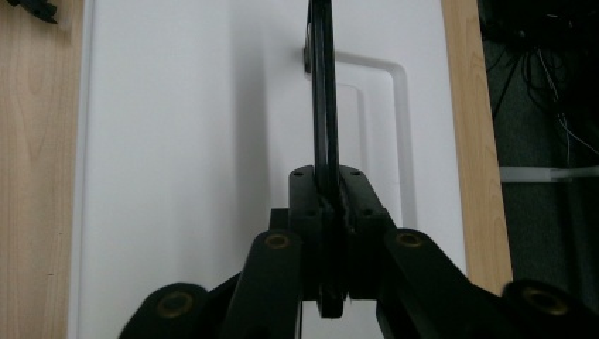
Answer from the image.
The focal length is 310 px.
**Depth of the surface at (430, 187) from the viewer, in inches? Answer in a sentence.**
The z-distance from the camera to the surface at (430, 187) is 13.6 inches.

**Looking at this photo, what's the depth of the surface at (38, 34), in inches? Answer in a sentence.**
The estimated depth of the surface at (38, 34) from the camera is 9.0 inches.

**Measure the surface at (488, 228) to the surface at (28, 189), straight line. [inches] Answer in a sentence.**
The surface at (488, 228) and the surface at (28, 189) sit about 18.0 inches from each other.

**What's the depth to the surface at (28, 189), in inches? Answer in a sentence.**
The surface at (28, 189) sits 8.5 inches from the camera.

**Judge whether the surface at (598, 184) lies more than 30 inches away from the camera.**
yes

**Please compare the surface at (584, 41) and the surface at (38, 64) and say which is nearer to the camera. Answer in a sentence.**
Between the surface at (584, 41) and the surface at (38, 64), the one that comes first in depth is the surface at (38, 64).

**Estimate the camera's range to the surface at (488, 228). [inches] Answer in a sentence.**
The surface at (488, 228) appears at a camera distance of 14.8 inches.

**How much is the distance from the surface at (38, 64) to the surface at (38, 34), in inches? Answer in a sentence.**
The 3D distance between the surface at (38, 64) and the surface at (38, 34) comes to 0.9 inches.

